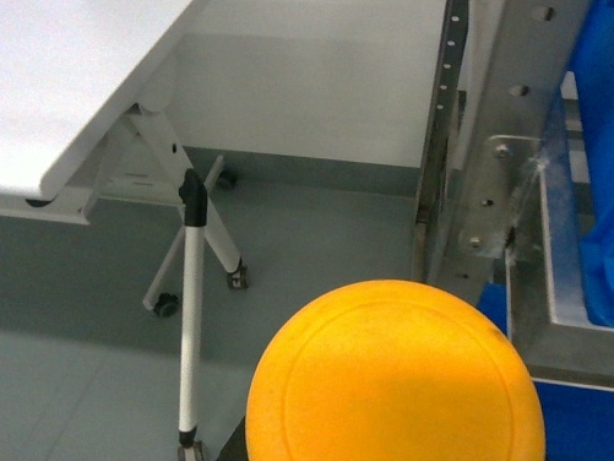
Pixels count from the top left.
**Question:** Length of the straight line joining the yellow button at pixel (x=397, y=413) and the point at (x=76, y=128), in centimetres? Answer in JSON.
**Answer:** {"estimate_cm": 54.8}

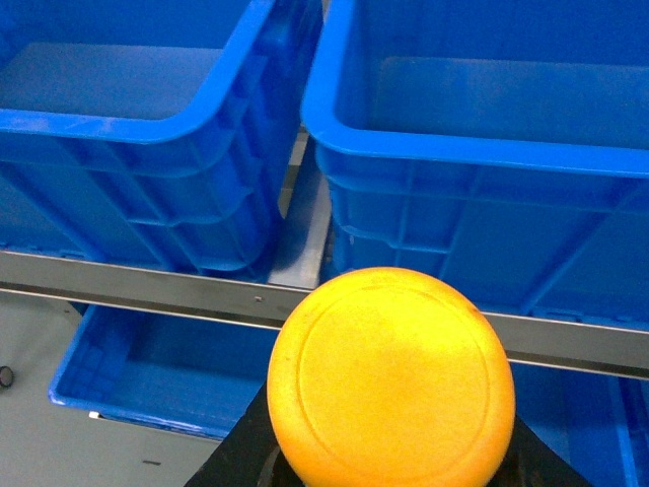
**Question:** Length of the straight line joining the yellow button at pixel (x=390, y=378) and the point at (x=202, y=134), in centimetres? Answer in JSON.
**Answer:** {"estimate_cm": 16.2}

